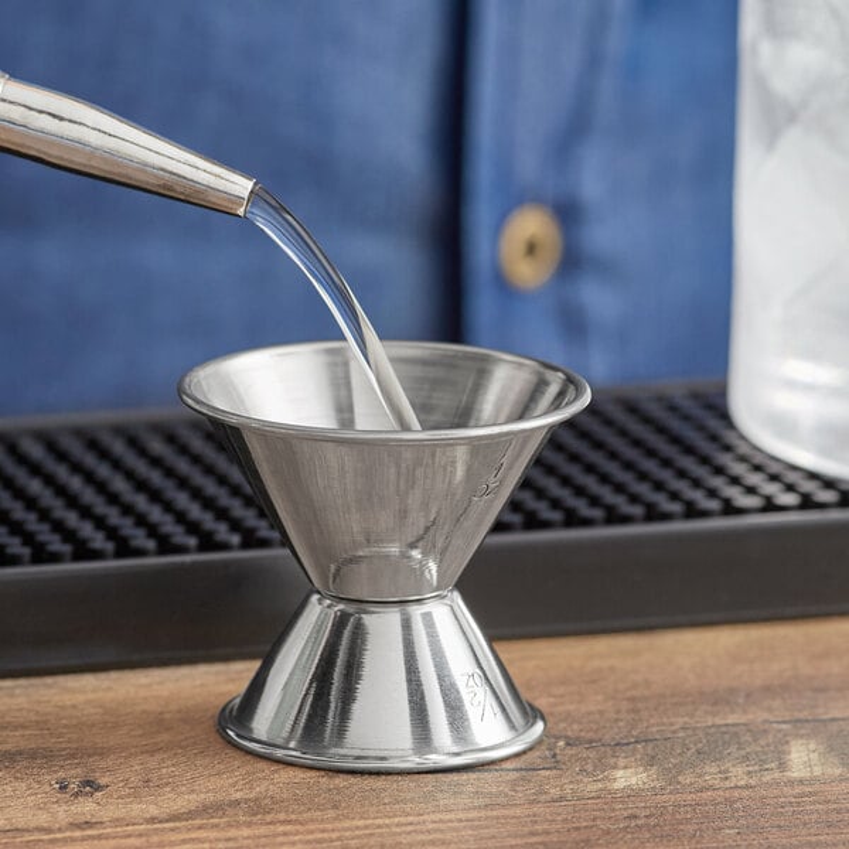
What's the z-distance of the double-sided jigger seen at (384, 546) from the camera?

The depth is 0.284m.

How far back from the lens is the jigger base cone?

I'd say 0.286m.

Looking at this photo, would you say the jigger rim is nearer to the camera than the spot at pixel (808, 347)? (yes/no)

yes

